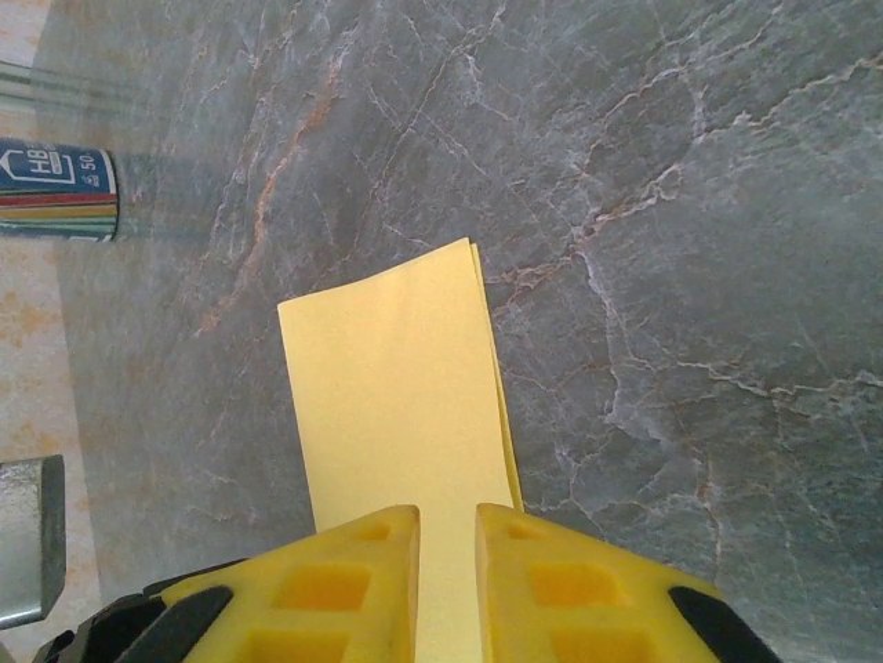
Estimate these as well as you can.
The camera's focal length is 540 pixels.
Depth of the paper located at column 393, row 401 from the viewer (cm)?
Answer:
17.5
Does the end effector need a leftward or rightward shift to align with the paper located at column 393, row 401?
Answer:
left
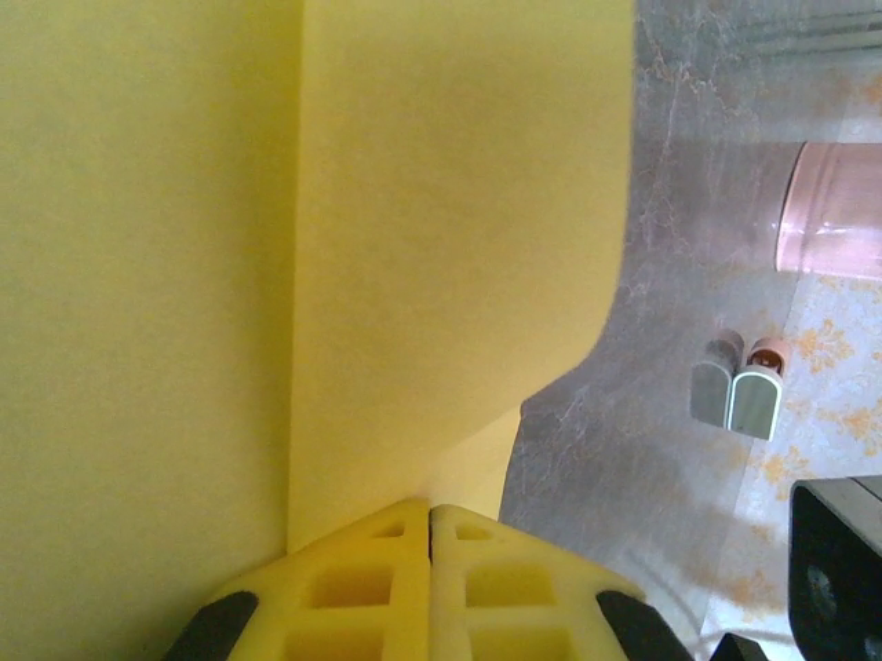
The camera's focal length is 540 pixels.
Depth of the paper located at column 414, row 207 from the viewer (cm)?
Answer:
7.7
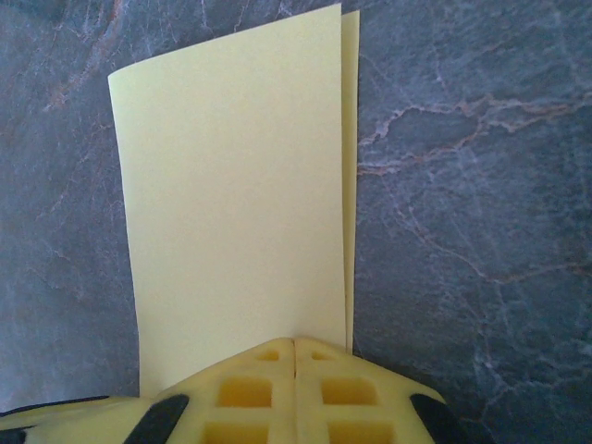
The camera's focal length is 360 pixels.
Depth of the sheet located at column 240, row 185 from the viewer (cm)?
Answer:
7.8
